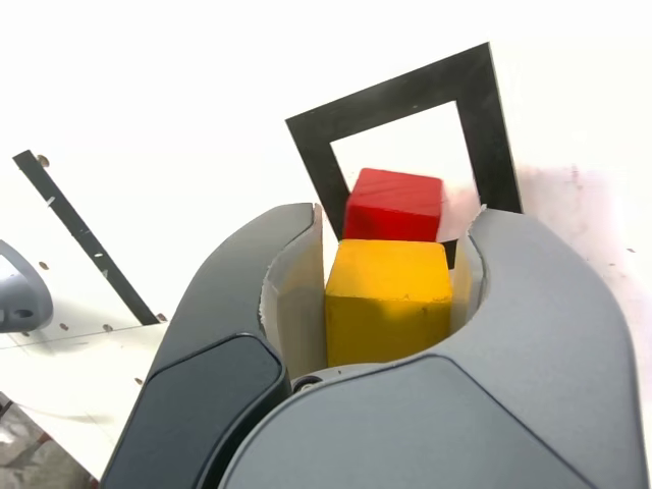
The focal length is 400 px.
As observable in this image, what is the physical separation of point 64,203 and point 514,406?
0.988 feet

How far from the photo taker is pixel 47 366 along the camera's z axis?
400 millimetres

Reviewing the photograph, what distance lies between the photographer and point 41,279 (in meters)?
0.32

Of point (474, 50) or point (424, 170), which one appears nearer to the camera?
point (474, 50)

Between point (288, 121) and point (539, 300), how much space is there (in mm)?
158

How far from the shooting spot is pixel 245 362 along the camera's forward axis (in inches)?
2.75

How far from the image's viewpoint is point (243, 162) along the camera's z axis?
0.716 feet

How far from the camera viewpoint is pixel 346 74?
18.1 centimetres

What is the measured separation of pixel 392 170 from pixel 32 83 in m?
0.21

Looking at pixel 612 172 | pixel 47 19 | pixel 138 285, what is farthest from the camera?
pixel 138 285

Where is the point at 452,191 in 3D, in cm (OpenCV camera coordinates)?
(6.4, -2.7, 19.8)

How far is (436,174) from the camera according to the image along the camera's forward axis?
0.20 m

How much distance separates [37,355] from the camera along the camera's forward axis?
1.285 ft

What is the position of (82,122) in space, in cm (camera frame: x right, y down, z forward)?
(-14.2, -7.2, 23.1)

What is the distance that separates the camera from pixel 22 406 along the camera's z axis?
1.532 ft

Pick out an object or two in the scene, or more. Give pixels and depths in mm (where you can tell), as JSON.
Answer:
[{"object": "yellow cube", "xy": [386, 302]}, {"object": "red cube", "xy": [392, 204], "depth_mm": 172}, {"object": "narrow black strip", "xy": [70, 223], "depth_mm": 279}]

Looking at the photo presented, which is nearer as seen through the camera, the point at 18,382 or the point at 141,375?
the point at 141,375

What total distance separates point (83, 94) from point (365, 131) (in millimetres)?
161
